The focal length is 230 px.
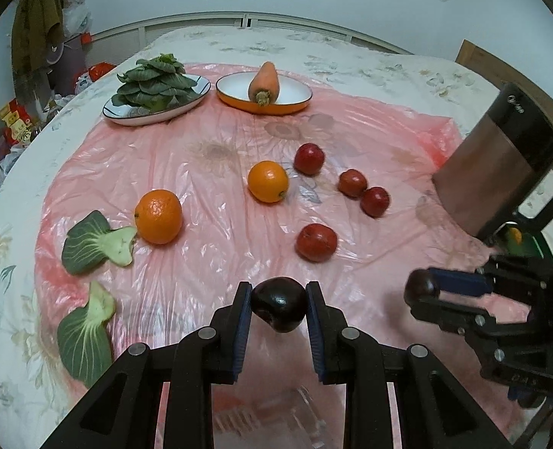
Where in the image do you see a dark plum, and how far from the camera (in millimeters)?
(280, 303), 103 millimeters

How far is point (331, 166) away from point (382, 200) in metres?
0.08

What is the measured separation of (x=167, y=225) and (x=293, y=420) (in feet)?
0.57

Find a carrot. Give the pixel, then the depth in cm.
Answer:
[263,81], 31.1 cm

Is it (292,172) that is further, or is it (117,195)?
(292,172)

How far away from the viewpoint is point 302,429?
0.375 ft

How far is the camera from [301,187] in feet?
0.81

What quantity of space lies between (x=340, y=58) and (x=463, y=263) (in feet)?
2.72

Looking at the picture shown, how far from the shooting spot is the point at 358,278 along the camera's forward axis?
0.19m

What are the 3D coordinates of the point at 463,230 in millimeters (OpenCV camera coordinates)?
(290, 7, 278)

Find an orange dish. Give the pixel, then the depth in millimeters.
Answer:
(298, 103), 337 millimeters

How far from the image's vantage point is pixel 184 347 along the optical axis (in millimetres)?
67

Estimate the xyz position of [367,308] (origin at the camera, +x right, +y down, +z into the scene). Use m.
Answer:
(0.074, 0.068, 0.171)

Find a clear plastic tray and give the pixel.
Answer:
(272, 425)

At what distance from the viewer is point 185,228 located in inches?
7.65

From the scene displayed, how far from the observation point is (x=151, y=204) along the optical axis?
167 millimetres

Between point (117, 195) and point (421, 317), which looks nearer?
point (421, 317)

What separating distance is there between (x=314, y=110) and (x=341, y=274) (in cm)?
30.0

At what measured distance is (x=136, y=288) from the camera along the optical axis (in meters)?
0.15

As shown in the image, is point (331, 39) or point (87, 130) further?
point (331, 39)

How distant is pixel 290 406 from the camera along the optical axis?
12.4 cm
